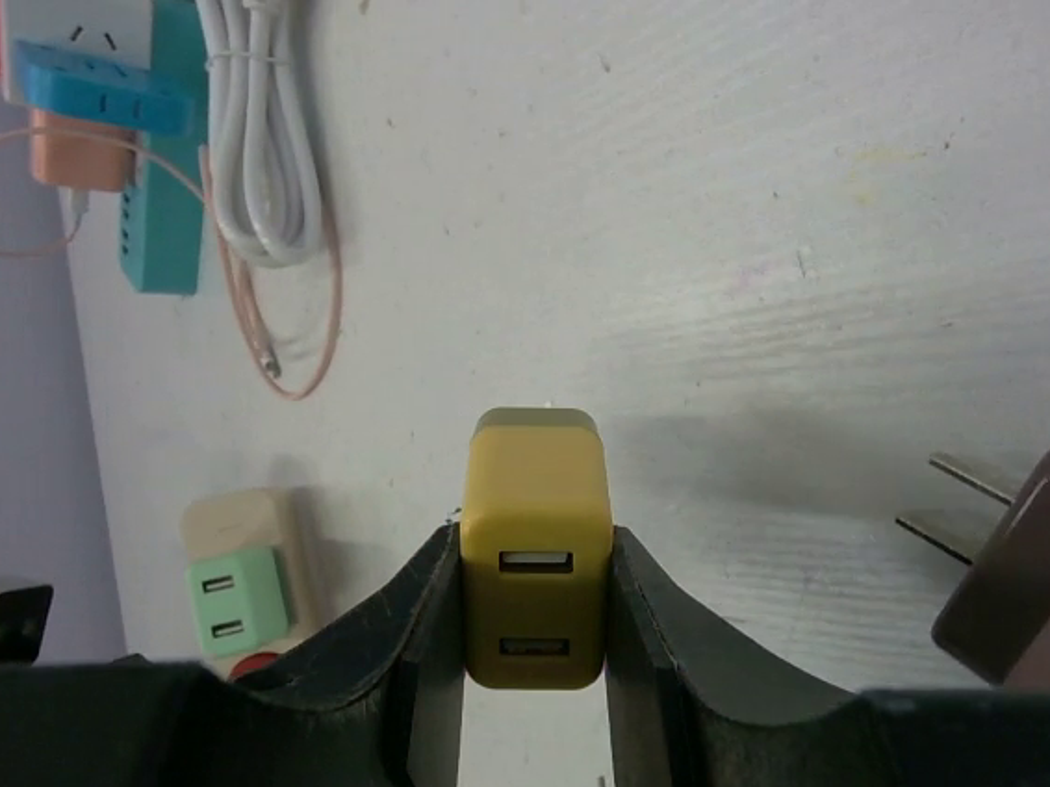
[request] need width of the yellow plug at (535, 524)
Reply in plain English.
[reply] Around 1.0 inches, I'd say.
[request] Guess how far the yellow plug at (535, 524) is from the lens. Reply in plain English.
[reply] Roughly 4.9 inches.
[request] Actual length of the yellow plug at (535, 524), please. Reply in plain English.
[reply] Maybe 2.1 inches.
